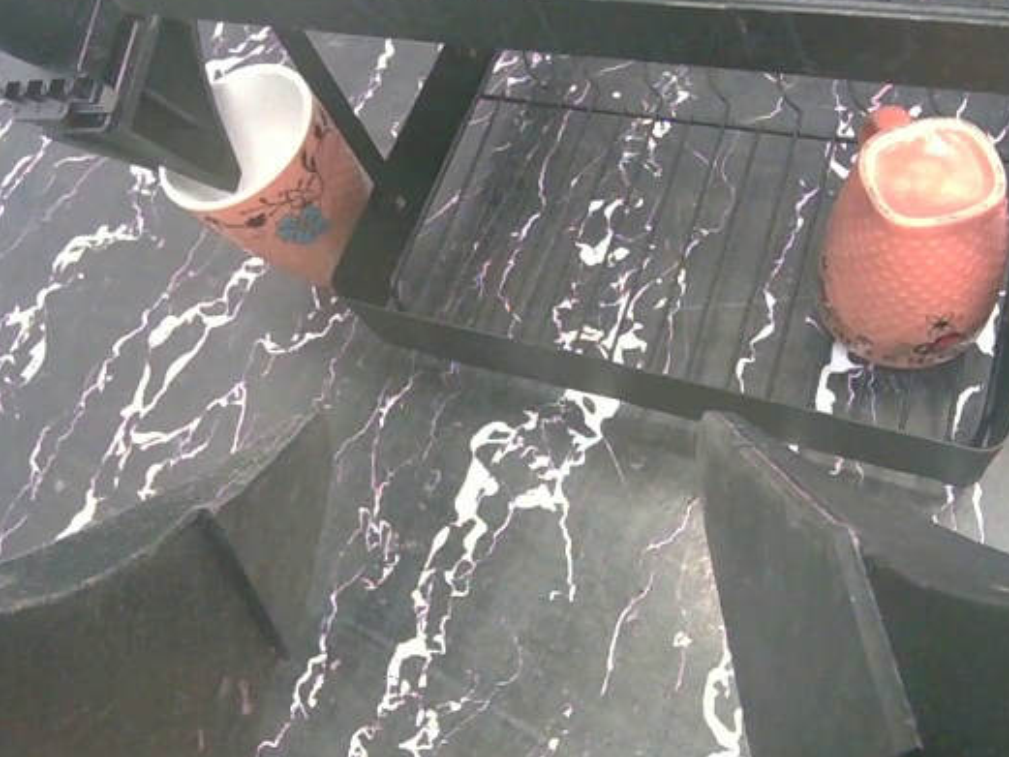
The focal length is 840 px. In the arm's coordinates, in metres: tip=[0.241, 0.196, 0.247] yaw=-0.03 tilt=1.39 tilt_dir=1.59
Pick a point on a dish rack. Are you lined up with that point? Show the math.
Dish rack: at (581, 254)
Where the gripper would land if lowered vertically: (656, 626)
Offset right in the image ≈ -0.021 m
Offset up in the image ≈ 0.183 m
Image right, in the arm's axes = (cos(yaw), sin(yaw)) = (cos(-0.03), sin(-0.03)) = (1.000, -0.030)
Image up, in the arm's axes = (-sin(yaw), cos(yaw)) = (0.030, 1.000)
Move = offset right · image right + offset up · image up = -0.021 · (1.000, -0.030) + 0.183 · (0.030, 1.000) = (-0.016, 0.184) m
Goal = tip + move = (0.241, 0.196) + (-0.016, 0.184) = (0.225, 0.380) m
Length of the move = √((-0.016)² + 0.184²) = 0.185 m
Lined up (within 0.02 m)? 0.185 ≥ 0.02, so no
